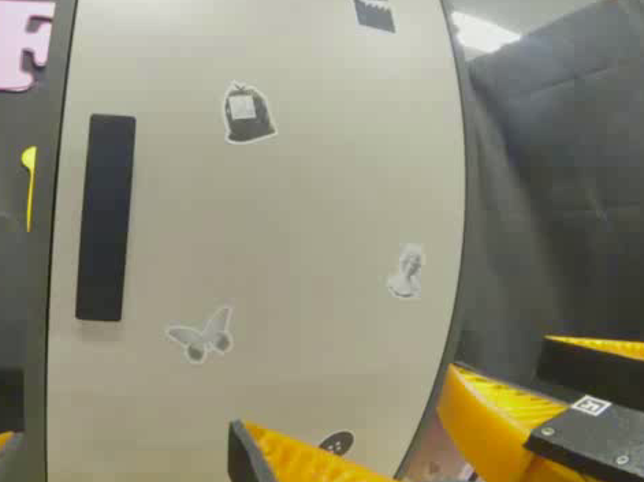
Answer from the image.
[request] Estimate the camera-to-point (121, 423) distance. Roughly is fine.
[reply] 29 cm.
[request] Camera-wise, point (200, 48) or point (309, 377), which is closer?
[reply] Point (200, 48).
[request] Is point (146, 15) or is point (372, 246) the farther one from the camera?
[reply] Point (372, 246).
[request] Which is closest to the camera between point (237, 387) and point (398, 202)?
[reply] Point (237, 387).
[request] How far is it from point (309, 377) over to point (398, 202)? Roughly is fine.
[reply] 18 cm.
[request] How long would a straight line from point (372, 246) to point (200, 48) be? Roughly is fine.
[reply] 23 cm.
